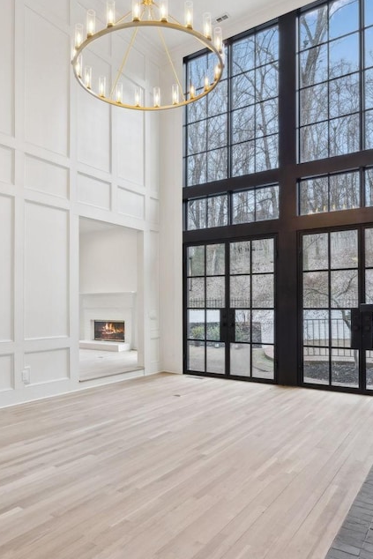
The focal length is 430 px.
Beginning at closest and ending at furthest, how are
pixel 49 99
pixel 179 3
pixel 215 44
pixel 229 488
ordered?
pixel 229 488, pixel 215 44, pixel 49 99, pixel 179 3

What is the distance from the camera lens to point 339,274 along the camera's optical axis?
617 cm

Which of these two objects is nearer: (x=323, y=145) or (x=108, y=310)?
(x=323, y=145)

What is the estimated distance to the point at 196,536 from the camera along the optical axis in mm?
2250

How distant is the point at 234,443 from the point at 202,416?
3.05ft

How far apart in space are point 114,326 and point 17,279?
6283 mm

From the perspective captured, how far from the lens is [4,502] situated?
2580 millimetres

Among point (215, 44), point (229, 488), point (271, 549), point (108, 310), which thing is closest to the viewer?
point (271, 549)

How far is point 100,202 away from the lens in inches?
260

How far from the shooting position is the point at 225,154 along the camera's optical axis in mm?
7313

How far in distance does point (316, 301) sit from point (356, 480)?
3531 mm

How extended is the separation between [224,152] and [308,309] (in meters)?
2.97

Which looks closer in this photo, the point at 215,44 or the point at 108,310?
the point at 215,44

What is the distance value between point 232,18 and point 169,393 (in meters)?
6.08

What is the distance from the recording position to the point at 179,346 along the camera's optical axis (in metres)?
7.53

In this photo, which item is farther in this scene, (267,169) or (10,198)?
(267,169)

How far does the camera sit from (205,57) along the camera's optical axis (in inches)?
305

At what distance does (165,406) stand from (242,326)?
2262mm

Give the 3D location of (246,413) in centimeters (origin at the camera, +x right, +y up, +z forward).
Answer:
(66, -151, 482)

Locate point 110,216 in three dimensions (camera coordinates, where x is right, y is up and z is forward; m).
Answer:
(-1.21, 0.99, 6.79)

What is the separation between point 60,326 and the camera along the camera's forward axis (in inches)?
229

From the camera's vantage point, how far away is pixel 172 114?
25.7ft

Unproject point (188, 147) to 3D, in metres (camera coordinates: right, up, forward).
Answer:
(0.02, 2.35, 7.79)
